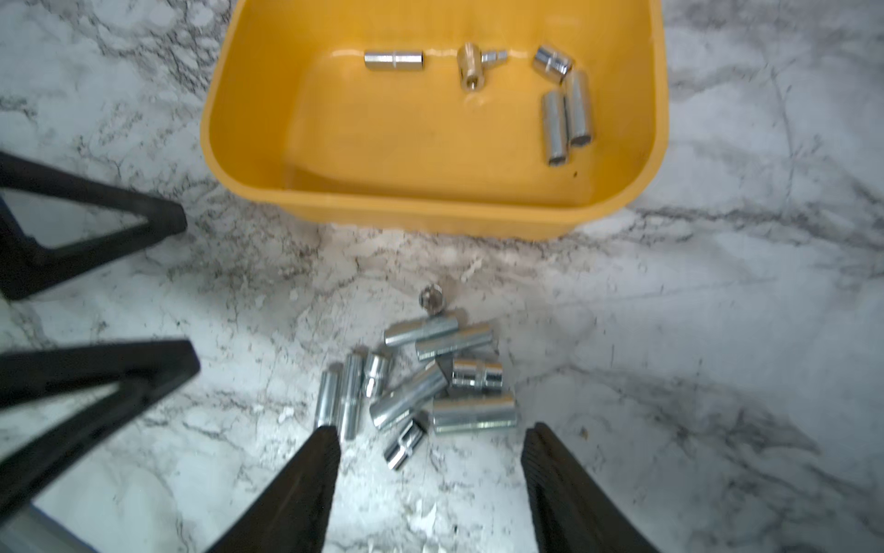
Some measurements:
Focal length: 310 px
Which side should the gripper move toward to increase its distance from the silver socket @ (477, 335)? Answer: left
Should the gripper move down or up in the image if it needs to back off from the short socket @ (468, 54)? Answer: down
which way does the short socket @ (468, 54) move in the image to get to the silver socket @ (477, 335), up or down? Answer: down
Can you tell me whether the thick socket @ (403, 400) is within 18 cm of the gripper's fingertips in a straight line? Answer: yes
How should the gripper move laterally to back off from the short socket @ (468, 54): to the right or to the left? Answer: left
